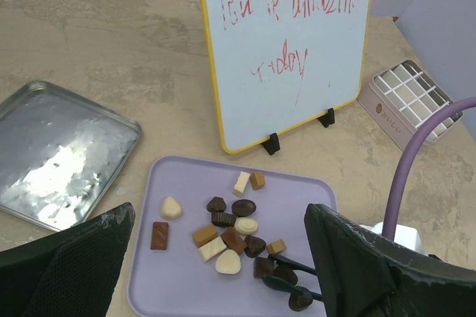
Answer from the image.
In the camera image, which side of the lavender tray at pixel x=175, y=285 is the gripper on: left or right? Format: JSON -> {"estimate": "right"}
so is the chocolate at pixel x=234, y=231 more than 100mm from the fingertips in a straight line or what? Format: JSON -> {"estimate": true}
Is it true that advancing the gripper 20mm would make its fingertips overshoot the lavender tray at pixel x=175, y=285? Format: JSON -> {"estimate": false}
